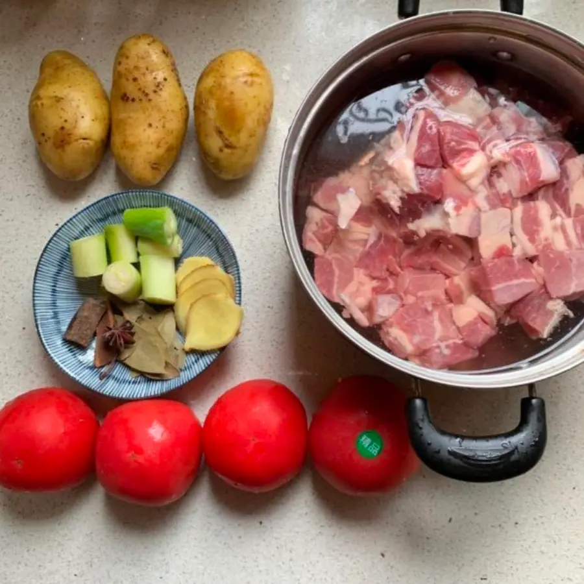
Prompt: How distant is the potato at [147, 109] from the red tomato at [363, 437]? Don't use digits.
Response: Eleven inches.

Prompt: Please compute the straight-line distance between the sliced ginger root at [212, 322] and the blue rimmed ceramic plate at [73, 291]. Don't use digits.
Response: Four inches.

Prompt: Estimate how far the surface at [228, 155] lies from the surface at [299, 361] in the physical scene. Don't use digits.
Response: Six inches.

